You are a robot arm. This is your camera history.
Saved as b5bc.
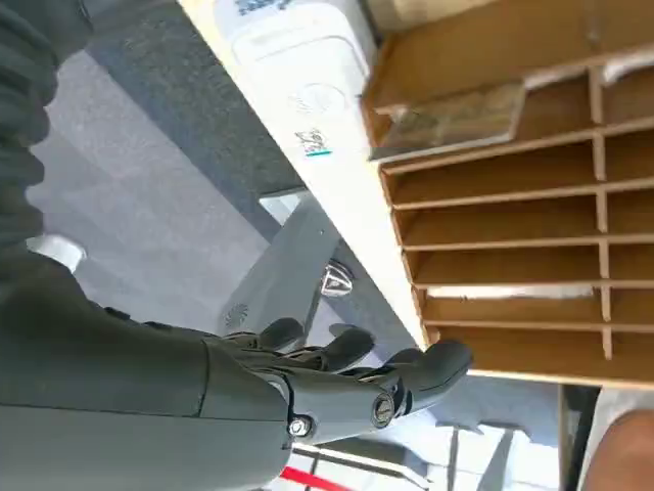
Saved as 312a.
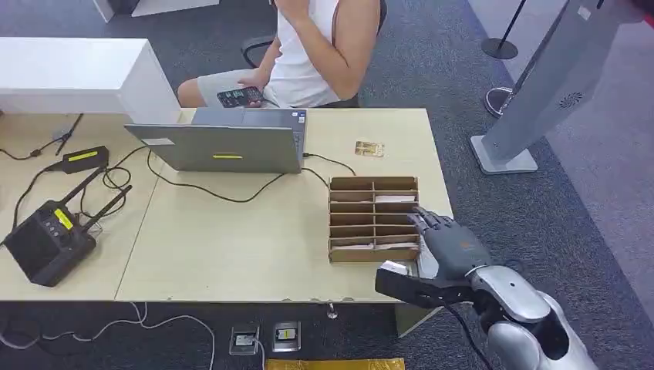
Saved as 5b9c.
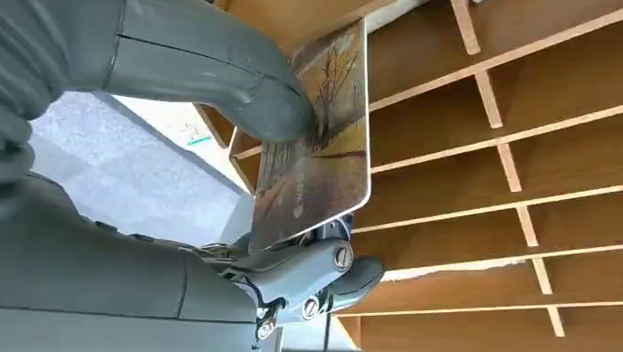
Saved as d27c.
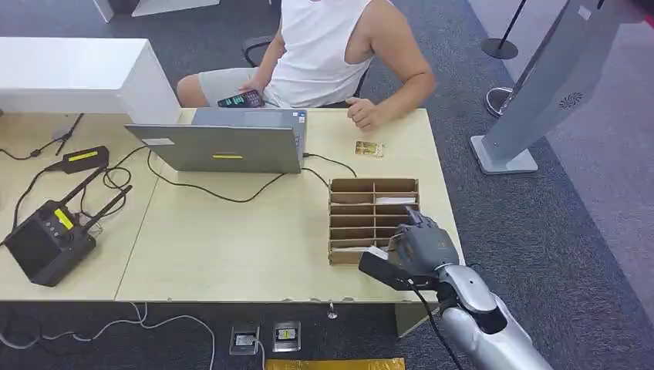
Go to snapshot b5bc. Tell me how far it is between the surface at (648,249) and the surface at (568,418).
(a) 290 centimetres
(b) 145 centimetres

a

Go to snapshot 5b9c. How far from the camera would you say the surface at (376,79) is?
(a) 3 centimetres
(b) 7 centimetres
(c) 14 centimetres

c

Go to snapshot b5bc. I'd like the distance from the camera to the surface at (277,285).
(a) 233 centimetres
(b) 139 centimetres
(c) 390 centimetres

b

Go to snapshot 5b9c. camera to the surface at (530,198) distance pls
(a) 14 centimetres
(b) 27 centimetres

a

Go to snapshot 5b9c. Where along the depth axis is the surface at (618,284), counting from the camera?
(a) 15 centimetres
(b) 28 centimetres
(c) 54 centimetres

a

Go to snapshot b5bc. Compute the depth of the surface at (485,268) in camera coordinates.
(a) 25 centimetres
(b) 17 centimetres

a

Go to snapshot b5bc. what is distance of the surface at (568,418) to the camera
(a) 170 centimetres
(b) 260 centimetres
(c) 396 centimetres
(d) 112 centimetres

b

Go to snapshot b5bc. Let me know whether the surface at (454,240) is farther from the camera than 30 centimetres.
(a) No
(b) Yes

a

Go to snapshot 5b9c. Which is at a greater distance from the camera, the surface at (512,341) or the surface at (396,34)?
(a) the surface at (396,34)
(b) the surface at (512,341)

b

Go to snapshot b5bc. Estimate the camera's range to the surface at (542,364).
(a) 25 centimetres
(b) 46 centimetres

a

